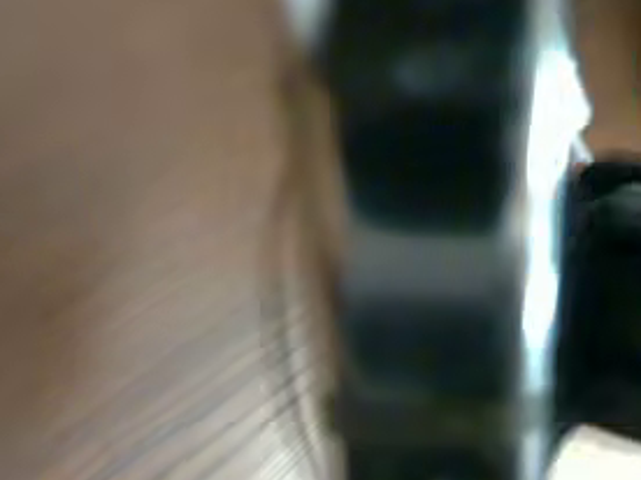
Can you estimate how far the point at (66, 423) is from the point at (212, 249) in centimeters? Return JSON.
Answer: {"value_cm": 9.2}
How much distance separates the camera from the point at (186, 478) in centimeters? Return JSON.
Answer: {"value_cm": 30.7}
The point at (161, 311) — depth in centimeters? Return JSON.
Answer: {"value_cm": 31.9}
